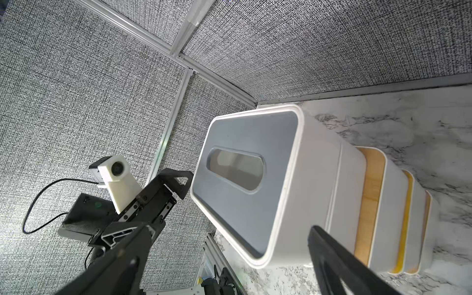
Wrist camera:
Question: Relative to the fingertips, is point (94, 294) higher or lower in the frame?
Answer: Lower

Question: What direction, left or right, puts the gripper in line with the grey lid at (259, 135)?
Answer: Right

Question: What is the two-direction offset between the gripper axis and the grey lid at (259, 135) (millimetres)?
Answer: Right 28 millimetres, up 21 millimetres

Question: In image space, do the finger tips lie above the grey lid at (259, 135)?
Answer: No

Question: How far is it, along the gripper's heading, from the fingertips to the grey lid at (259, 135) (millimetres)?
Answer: 88 millimetres

